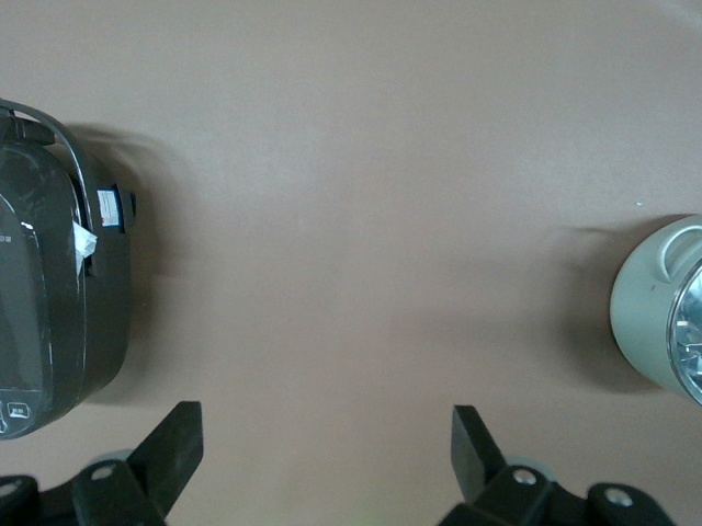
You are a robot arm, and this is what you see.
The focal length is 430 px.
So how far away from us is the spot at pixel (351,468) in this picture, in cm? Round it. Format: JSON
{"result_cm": 67}
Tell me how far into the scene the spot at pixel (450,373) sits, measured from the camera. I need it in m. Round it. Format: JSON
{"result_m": 0.64}
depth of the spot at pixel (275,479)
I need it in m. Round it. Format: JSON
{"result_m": 0.67}
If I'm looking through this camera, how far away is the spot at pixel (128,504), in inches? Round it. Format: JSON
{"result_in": 4}
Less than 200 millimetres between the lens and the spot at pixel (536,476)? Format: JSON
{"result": true}
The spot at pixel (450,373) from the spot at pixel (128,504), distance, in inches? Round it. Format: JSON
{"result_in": 23}
